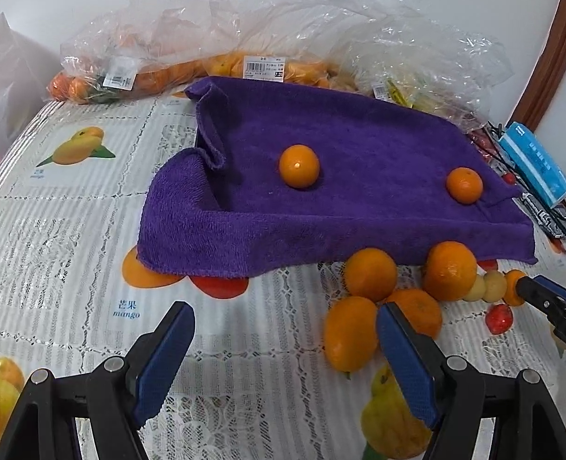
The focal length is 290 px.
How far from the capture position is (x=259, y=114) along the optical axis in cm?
28.9

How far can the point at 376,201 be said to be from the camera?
0.24 metres

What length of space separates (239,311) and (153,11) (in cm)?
29.2

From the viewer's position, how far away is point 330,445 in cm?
11.4

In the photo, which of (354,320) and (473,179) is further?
(473,179)

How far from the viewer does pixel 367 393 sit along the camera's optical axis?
138mm

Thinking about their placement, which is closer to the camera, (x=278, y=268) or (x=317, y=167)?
(x=278, y=268)

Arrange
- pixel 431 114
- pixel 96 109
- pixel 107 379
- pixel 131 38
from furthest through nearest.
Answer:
pixel 431 114
pixel 96 109
pixel 131 38
pixel 107 379

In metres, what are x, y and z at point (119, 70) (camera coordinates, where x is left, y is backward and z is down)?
(0.185, -0.247, -0.180)

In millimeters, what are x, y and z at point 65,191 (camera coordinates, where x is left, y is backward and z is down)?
(181, -185, -32)

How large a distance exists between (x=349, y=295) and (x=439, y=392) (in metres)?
0.12

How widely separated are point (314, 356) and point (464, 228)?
0.492ft

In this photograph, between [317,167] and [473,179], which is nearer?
[317,167]

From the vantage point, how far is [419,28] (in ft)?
0.79

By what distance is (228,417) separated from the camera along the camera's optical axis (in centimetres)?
11.8

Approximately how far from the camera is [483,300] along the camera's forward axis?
7.66 inches

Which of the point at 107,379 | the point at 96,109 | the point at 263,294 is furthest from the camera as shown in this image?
the point at 96,109

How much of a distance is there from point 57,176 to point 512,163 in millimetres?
606

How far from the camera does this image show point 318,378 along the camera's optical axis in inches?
5.54

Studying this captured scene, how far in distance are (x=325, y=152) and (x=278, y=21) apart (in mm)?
168

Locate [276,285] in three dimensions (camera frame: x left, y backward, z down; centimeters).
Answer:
(0.4, -17.4, 3.4)

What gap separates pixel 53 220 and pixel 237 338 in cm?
16.5

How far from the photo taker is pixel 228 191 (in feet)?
0.68
